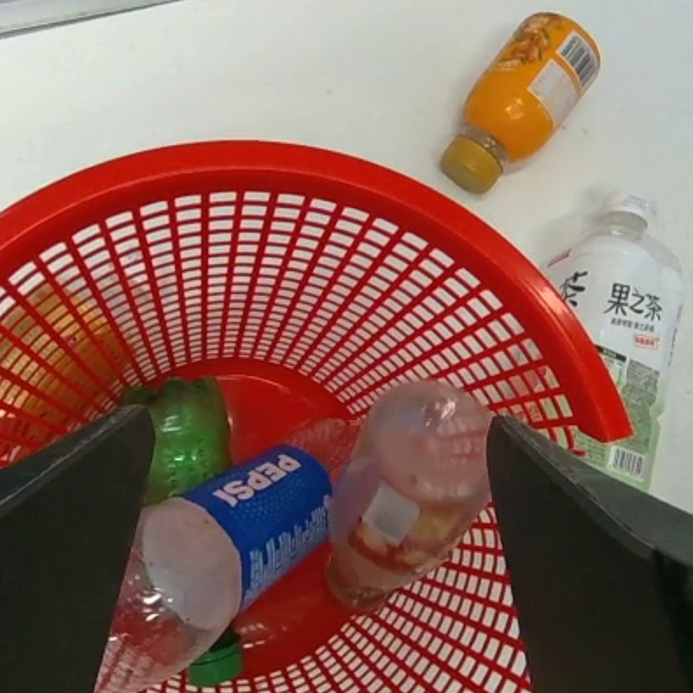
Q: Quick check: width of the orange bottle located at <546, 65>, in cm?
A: I'd put it at 6.0 cm.
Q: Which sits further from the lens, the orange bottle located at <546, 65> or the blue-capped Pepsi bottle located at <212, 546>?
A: That would be the orange bottle.
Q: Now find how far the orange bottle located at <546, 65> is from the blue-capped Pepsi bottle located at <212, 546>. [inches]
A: Roughly 14.0 in in a straight line.
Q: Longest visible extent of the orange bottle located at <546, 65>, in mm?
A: I'd put the orange bottle located at <546, 65> at 123 mm.
